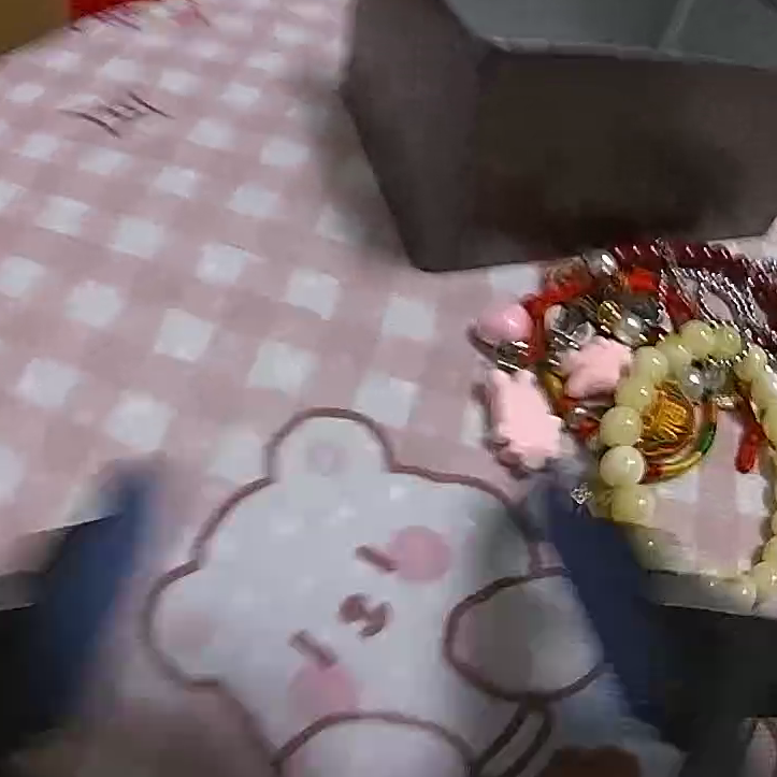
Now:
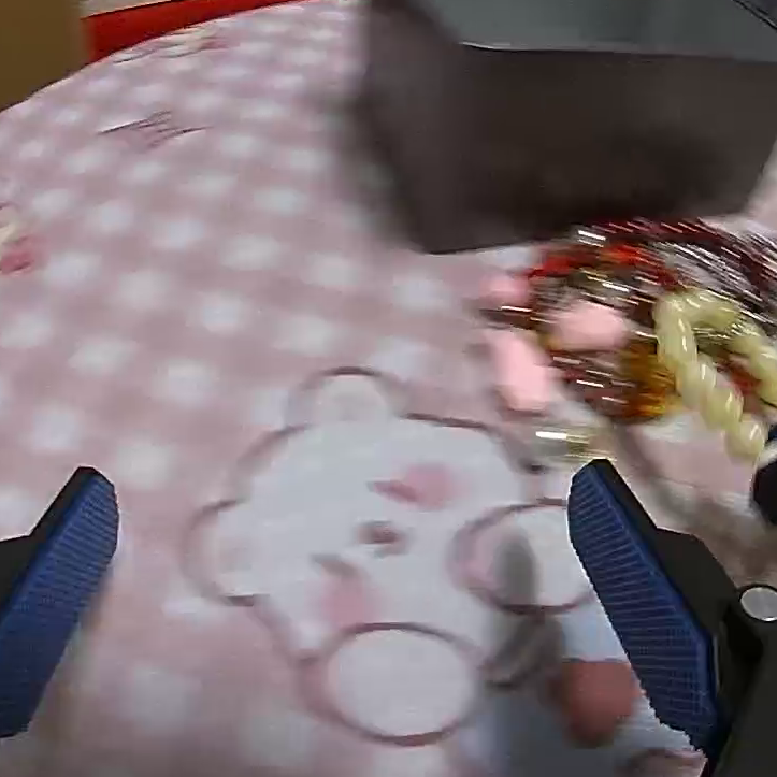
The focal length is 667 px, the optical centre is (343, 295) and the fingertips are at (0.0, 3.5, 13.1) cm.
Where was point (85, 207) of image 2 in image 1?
[37, 203]
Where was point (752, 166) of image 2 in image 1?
out of view
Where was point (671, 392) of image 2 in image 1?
[685, 445]
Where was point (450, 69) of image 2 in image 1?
[457, 64]
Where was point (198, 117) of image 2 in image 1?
[169, 101]
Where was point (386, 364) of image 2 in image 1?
[372, 406]
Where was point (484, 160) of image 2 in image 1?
[490, 168]
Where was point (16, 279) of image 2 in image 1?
out of view
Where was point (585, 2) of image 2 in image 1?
out of view
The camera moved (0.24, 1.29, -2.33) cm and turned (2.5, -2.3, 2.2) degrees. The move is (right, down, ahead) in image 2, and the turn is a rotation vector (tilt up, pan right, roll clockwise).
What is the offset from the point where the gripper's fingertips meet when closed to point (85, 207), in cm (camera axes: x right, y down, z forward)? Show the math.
Match in image 1: (37, 203)
Lens distortion: large, but it mostly cancels out here
Corrected for the turn = (37, 203) rotated by (-2.5, 2.3, -2.2) degrees = (67, 245)
Shift in y = 245 - 207 = 38 px
Pixels from centre = 245 - 295 = -50 px
Depth = (focal length * move down - pixels from centre * move ahead) / shift = (667 * 1.29 - (-50) * (-2.33)) / 38 = (860.43 - 116.5) / 38 = 743.93 / 38 = 19.6 cm
Right of the camera ~ -8.1 cm
Down from the camera ~ -2.7 cm
Offset = (right, down, depth) - fingertips = (-8.1, -2.7, 19.6) - (0.0, 3.5, 13.1) = (-8.1, -6.2, 6.5) cm
Between the fingers? no
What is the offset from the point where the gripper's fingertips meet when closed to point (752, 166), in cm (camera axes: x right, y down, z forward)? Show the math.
Match in image 1: out of view, so can't triangulate
Depth ~ 19.9 cm
Right of the camera ~ 14.4 cm
Down from the camera ~ -4.6 cm
Offset = (right, down, depth) - fingertips = (14.4, -4.6, 19.9) - (0.0, 3.5, 13.1) = (14.4, -8.1, 6.8) cm
Between the fingers? no
